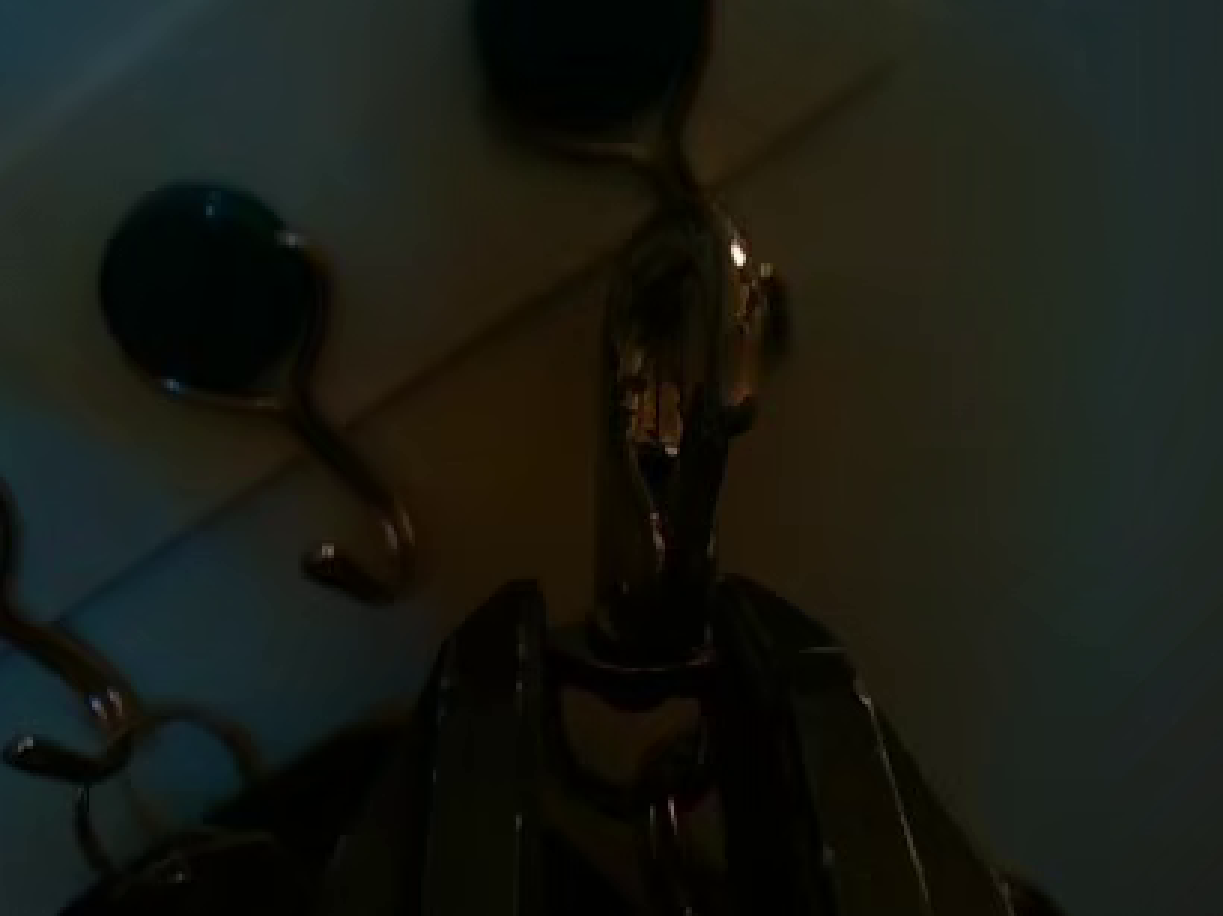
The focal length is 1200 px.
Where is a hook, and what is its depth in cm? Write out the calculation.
Pixel: (216, 296)
Opposite edges: (137, 203), (414, 536)
Span in pixels = √((414 - 137)² + (536 - 203)²) = 433 px
Actual span ≈ 4.3 cm
Distance = focal length · actual span / span in pixels = 1200 · 4.3 / 433 = 11.9 cm
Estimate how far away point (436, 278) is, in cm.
11.6
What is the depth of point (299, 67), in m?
0.11
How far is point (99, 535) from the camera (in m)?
0.12
